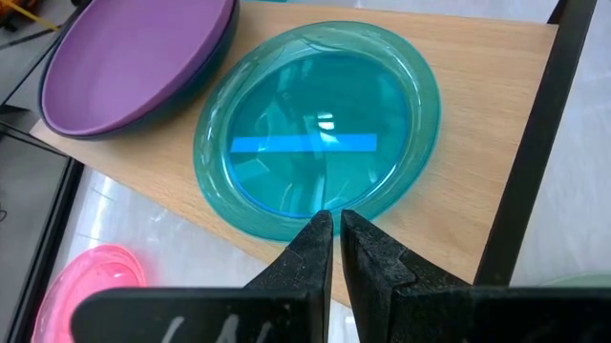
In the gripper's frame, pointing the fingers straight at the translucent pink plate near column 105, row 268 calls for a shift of 27.1 centimeters to the left and 19.1 centimeters down.
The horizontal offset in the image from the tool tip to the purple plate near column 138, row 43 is 16.8 centimeters to the left.
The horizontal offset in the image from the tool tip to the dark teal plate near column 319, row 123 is 0.3 centimeters to the left.
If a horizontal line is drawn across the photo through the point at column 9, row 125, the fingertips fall below it.
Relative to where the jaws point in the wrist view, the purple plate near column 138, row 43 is 7.3 centimeters up.
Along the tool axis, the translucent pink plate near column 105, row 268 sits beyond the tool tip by 23.0 centimeters.
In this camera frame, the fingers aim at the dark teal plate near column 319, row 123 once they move up.
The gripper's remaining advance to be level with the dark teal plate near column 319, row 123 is 10.0 centimeters.
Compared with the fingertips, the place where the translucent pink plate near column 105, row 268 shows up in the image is lower.
